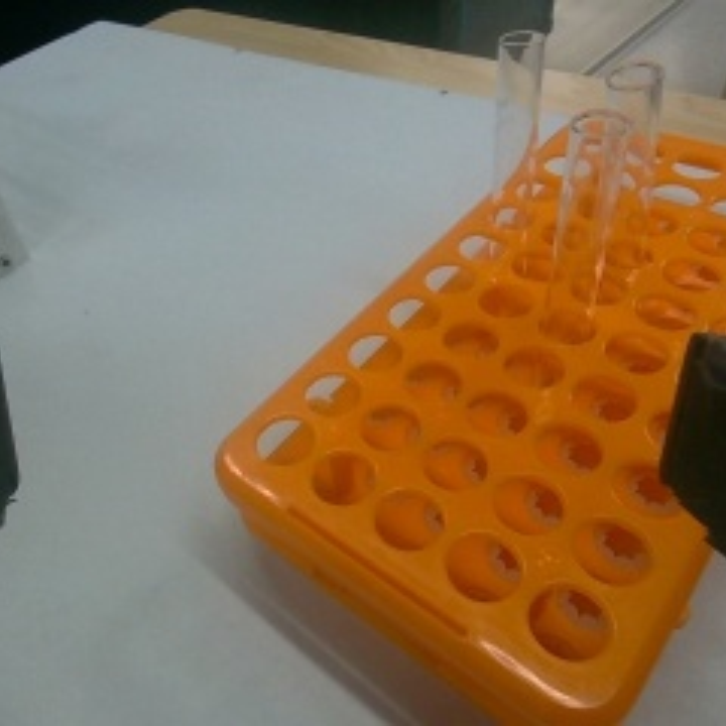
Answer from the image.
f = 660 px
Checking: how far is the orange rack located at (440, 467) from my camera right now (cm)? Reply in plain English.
Measured from the camera, the orange rack located at (440, 467) is 18.9 cm away.

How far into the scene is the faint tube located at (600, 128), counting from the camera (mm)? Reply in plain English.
In camera coordinates, the faint tube located at (600, 128) has a depth of 173 mm.

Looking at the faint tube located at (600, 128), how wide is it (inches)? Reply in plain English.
In reality, the faint tube located at (600, 128) is 0.6 in wide.

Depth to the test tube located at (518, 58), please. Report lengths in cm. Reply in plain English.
The test tube located at (518, 58) lies at roughly 21.9 cm from the camera.

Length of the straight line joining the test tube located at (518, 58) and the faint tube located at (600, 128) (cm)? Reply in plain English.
Measured point to point, the test tube located at (518, 58) and the faint tube located at (600, 128) are 6.1 cm apart.

